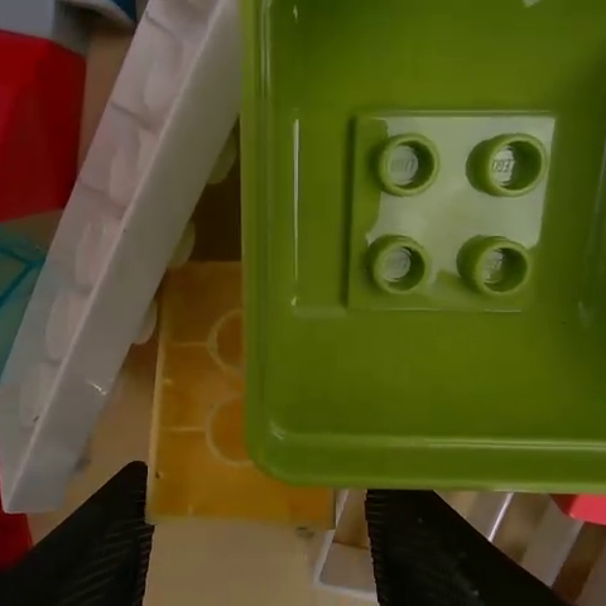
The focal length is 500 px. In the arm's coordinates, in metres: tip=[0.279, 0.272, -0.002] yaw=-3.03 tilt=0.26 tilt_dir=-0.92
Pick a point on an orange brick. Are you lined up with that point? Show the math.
Orange brick: pixel (192, 436)
Spot straight below the gripper: (262, 486)
Offset right in the picture ≈ -0.011 m
Offset up in the picture ≈ 0.014 m
Picture right, in the arm's axes = (cos(yaw), sin(yaw)) = (cos(-3.03), sin(-3.03)) = (-0.994, -0.111)
Picture up, in the arm's axes = (-sin(yaw), cos(yaw)) = (0.111, -0.994)
Move = offset right × picture right + offset up × picture up = -0.011 × (-0.994, -0.111) + 0.014 × (0.111, -0.994) = (0.012, -0.013) m
Goal = tip + move = (0.279, 0.272) + (0.012, -0.013) = (0.291, 0.259) m
Distance to move = √(0.012² + (-0.013)²) = 0.018 m
Lined up (within 0.02 m)? 0.018 < 0.02, so yes
